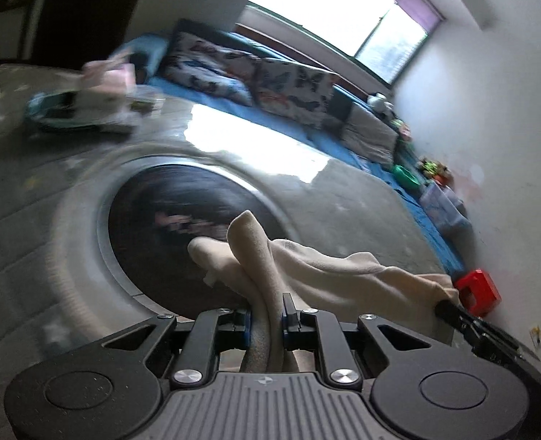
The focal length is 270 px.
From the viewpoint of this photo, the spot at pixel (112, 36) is 144.1 centimetres away.
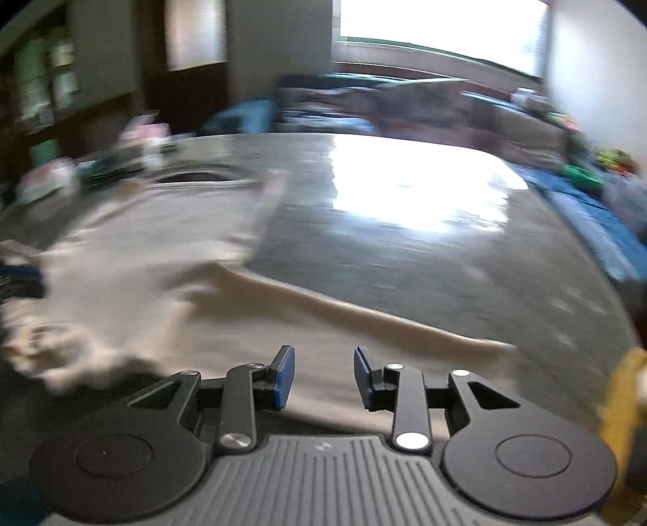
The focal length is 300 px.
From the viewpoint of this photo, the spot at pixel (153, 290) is 23.5 centimetres away.
